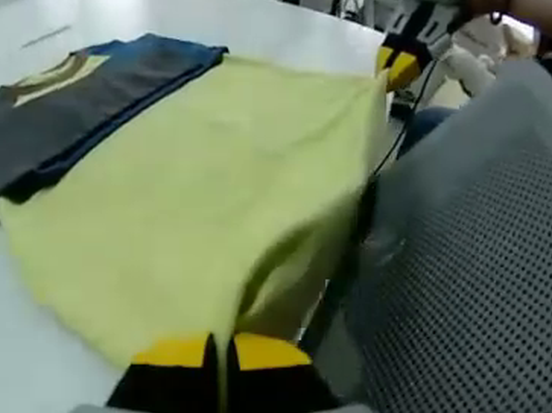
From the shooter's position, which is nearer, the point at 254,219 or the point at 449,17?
the point at 254,219

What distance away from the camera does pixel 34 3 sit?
618mm

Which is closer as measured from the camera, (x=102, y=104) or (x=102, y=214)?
(x=102, y=214)

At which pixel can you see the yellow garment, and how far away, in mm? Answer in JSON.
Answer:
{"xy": [196, 199], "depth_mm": 181}

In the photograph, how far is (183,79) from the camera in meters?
0.299

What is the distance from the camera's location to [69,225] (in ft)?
0.528

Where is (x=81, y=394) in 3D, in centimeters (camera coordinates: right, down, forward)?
(-9.0, 9.5, 11.7)

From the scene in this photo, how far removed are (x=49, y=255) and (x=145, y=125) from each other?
135 millimetres

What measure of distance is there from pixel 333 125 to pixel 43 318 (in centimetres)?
23.5

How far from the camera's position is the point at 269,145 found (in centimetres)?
22.3

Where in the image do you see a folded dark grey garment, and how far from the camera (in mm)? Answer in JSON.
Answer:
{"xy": [60, 108], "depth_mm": 244}

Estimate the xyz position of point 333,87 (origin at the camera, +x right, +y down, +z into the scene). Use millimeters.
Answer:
(58, -112, 291)

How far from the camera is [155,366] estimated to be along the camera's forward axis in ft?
0.262

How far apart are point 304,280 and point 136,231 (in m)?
0.092

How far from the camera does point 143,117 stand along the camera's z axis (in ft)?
0.817

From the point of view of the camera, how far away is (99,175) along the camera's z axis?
19.3cm

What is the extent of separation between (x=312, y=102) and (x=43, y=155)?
225 mm

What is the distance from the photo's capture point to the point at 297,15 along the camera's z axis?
61.5 centimetres
